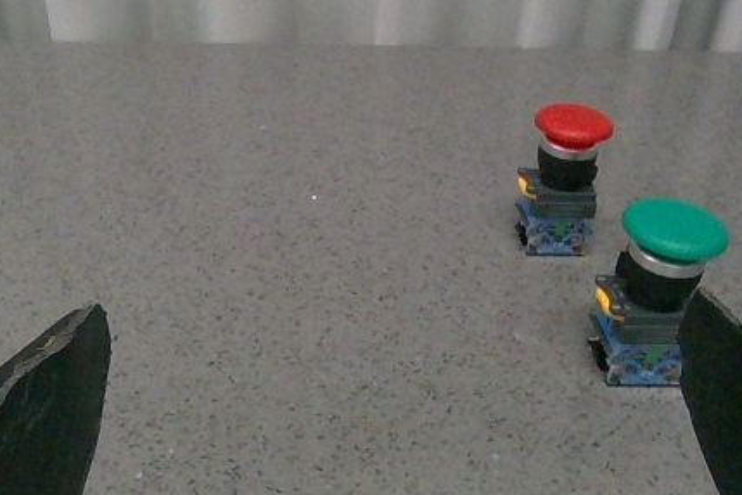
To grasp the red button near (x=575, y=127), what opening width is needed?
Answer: approx. 3.7 centimetres
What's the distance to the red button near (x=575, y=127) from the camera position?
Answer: approx. 34.2 centimetres
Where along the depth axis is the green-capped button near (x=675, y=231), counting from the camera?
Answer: approx. 26.5 centimetres
